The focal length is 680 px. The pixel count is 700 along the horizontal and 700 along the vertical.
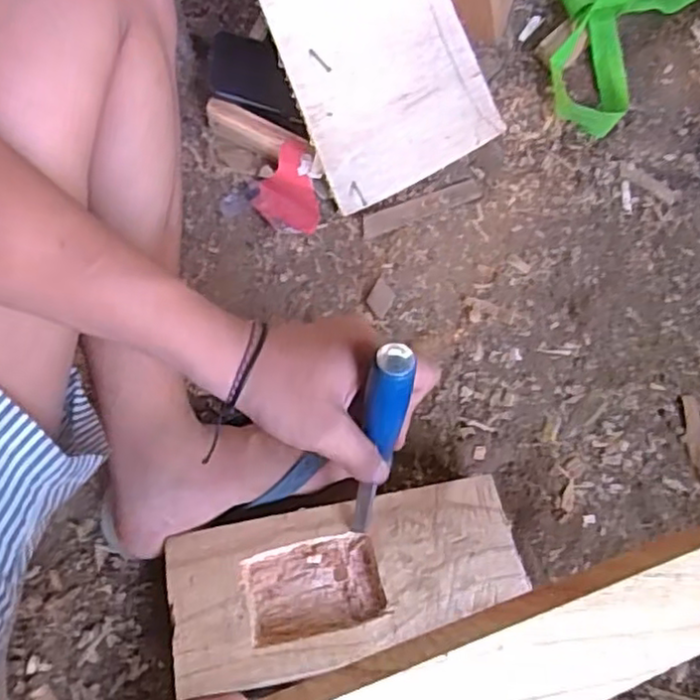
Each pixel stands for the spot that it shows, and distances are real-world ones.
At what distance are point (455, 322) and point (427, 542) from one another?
0.226 meters

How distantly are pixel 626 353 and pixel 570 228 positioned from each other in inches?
5.68

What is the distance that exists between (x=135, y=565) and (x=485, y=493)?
0.978 feet

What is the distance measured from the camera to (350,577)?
529 mm

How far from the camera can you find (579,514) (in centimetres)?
58.9

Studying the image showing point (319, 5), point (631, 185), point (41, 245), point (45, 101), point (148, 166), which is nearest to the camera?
point (41, 245)

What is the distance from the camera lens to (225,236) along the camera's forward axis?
689 mm

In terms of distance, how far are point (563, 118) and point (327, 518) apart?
1.693 feet

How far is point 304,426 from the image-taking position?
35.6 cm

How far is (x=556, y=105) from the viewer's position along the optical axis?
0.759 meters

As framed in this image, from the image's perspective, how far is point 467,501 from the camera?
1.781 ft

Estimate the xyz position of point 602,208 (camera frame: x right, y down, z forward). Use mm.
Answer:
(265, -149, 708)

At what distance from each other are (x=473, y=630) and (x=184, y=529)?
0.282m

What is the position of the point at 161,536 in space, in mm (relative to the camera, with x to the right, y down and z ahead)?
(-144, 143, 519)

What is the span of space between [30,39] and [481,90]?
1.373 feet

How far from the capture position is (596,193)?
2.341 ft

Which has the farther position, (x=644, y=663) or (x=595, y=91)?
(x=595, y=91)

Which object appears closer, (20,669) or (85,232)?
(85,232)

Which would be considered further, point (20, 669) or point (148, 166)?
point (20, 669)

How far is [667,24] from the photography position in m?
0.803

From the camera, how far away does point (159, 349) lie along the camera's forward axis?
35.4 cm

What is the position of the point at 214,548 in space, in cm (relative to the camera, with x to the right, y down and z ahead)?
(-10.3, 15.2, 51.8)

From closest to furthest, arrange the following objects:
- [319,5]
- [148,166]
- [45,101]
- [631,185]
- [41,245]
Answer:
1. [41,245]
2. [45,101]
3. [148,166]
4. [319,5]
5. [631,185]
